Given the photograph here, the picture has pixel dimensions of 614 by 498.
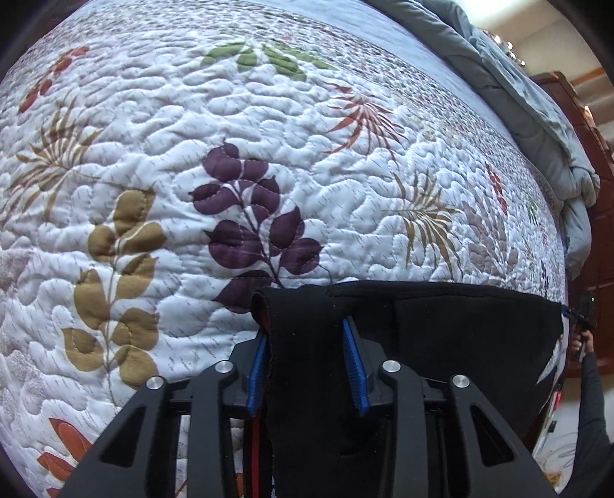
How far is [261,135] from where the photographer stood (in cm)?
13.6

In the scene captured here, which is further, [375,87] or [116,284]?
[375,87]

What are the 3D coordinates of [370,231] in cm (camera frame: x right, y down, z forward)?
(4.2, -1.2, 15.3)

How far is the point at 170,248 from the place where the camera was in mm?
99

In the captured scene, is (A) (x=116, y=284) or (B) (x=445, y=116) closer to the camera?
(A) (x=116, y=284)

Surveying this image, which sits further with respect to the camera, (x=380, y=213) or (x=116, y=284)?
(x=380, y=213)

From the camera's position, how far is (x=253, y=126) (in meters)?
0.14

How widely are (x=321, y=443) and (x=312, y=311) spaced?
0.259 feet

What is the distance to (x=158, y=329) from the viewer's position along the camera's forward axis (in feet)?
0.29

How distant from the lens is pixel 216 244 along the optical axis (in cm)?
11.0

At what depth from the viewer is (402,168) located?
0.604ft

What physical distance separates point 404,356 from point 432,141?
232 mm

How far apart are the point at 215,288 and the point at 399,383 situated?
88 millimetres

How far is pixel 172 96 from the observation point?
0.381 feet

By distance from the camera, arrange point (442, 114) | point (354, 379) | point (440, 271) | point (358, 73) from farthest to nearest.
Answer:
point (442, 114), point (358, 73), point (440, 271), point (354, 379)

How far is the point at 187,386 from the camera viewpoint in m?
0.07

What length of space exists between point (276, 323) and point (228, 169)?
86 mm

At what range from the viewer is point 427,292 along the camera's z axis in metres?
0.16

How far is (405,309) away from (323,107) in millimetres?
166

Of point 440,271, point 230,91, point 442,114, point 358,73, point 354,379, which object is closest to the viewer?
point 354,379

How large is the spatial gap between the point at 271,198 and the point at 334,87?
144 mm

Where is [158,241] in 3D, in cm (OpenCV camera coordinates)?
(-7.1, -0.4, 9.7)

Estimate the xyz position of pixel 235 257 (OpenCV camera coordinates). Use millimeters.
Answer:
(-35, 4, 113)
